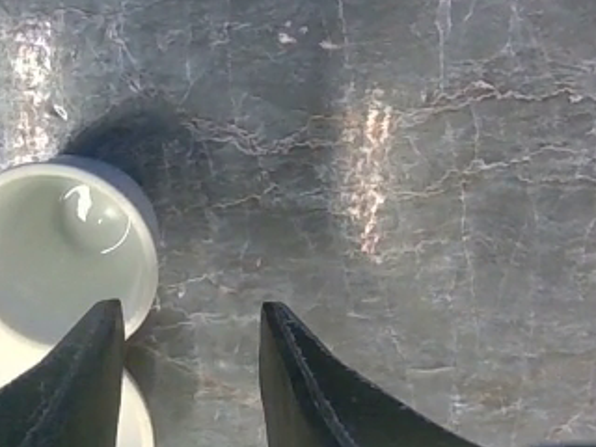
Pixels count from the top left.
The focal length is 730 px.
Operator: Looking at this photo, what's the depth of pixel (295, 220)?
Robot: 19.2 cm
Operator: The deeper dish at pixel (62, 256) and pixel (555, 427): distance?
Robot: 14.3 cm
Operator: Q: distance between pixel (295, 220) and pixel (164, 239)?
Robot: 3.5 cm
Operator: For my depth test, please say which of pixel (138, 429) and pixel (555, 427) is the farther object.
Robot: pixel (555, 427)
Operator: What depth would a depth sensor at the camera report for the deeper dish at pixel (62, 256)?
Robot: 18.5 cm
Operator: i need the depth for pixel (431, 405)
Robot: 20.9 cm
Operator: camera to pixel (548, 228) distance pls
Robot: 19.4 cm
